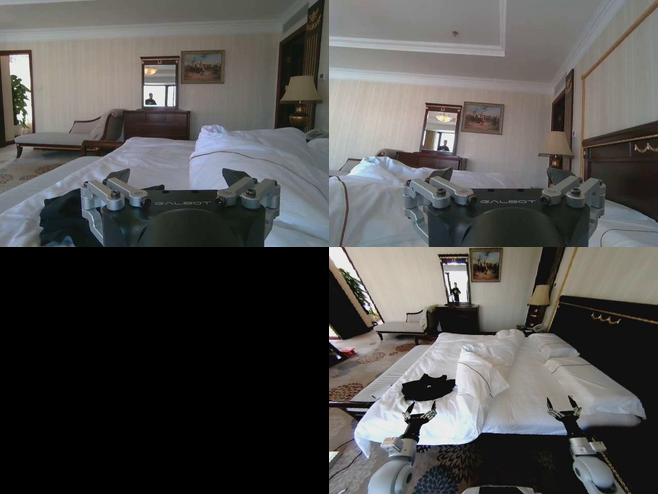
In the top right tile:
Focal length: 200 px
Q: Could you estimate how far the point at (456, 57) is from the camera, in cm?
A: The point at (456, 57) is at a depth of 327 centimeters.
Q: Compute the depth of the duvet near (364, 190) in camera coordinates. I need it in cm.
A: In camera coordinates, the duvet near (364, 190) has a depth of 55 centimeters.
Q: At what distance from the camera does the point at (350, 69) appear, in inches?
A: Measured from the camera, the point at (350, 69) is 164 inches away.
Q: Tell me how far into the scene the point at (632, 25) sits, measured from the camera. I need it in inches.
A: The camera is separated from the point at (632, 25) by 58 inches.
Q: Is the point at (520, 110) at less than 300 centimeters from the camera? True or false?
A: false
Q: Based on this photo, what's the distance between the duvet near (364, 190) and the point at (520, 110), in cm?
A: Straight-line distance, the duvet near (364, 190) to the point at (520, 110): 352 centimeters.
